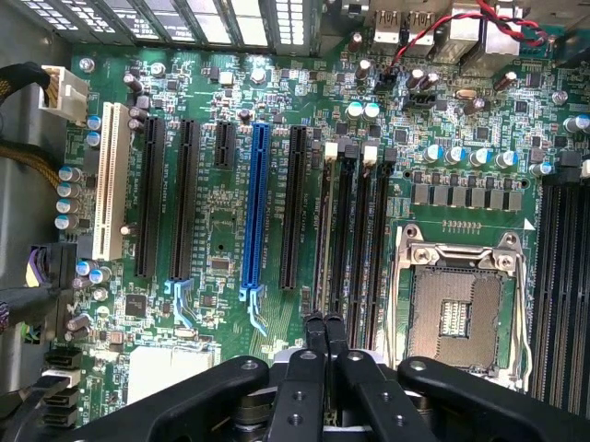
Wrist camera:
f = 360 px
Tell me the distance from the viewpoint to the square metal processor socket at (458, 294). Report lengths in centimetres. About 20.3 centimetres.
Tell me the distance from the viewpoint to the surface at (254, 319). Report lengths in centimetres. About 19.3 centimetres.
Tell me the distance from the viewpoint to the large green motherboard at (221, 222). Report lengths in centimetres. About 20.8 centimetres.
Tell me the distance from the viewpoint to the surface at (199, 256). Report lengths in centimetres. About 20.9 centimetres.
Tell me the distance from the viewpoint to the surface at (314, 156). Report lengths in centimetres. About 20.6 centimetres.
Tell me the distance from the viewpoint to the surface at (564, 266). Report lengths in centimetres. About 20.1 centimetres.
